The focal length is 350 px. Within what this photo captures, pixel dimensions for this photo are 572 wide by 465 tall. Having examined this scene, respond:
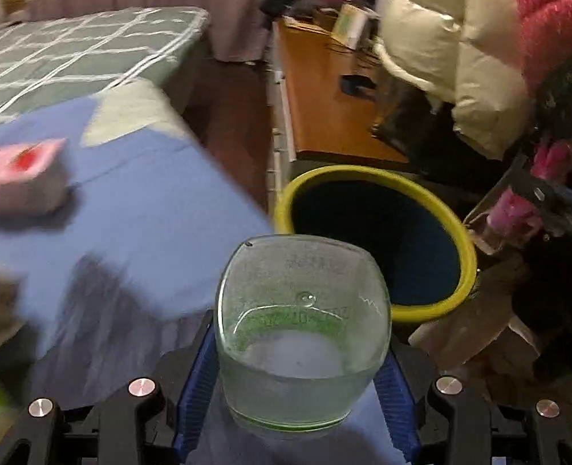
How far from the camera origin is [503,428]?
6.0 cm

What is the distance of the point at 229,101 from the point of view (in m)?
2.38

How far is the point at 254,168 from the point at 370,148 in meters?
1.15

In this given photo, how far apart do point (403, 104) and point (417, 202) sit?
0.38 m

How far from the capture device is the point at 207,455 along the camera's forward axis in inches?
6.08

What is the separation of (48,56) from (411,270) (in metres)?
1.56

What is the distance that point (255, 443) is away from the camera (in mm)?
164

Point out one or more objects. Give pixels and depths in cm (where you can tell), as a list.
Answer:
- wooden desk [321,104]: 91.8 cm
- clear plastic cup [301,315]
- blue table [133,201]: 27.8 cm
- pink box [8,176]: 21.9 cm

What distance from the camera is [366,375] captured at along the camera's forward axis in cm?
8.8

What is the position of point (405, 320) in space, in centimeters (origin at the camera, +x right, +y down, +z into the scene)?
(10.7, 7.9, 29.4)

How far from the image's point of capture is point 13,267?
20.8 cm

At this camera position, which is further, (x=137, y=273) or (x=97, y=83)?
(x=97, y=83)

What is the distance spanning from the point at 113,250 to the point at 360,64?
4.377ft

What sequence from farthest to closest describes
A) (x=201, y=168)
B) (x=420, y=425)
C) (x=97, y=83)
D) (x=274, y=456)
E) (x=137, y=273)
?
(x=97, y=83) > (x=201, y=168) > (x=137, y=273) > (x=274, y=456) > (x=420, y=425)

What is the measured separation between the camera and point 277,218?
362 mm

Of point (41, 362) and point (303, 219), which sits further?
point (303, 219)

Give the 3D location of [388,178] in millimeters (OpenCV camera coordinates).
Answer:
(138, -73, 458)

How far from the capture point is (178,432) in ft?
0.21
